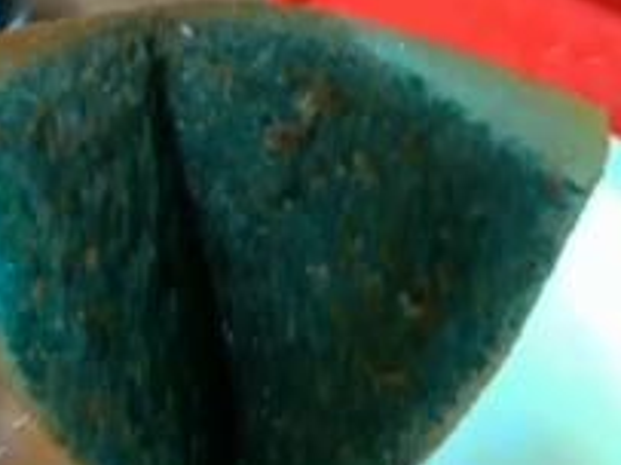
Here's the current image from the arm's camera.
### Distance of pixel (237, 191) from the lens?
Its depth is about 2.8 inches.

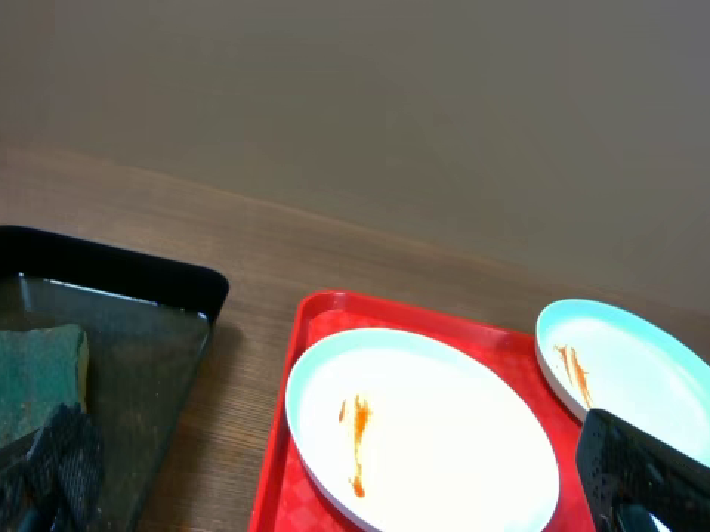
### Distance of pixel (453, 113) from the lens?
Its depth is about 22.0 inches.

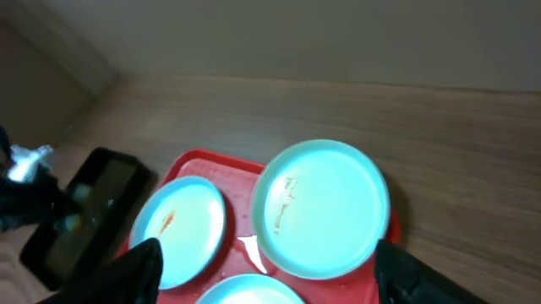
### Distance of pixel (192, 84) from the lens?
Its depth is about 26.9 inches.

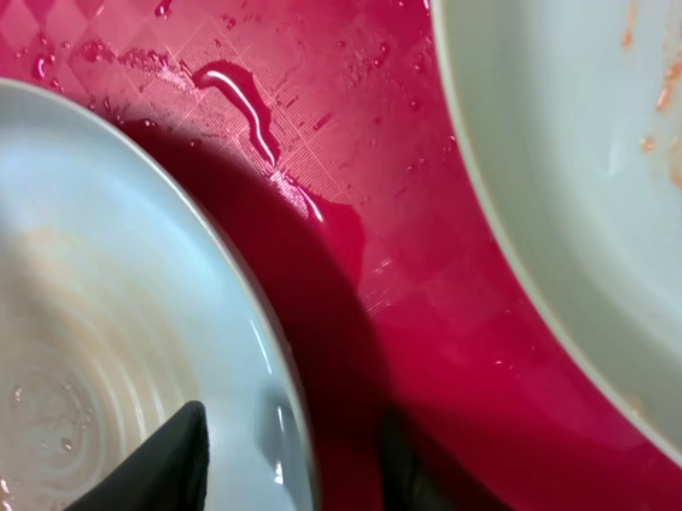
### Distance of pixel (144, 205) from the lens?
Its depth is about 3.9 inches.

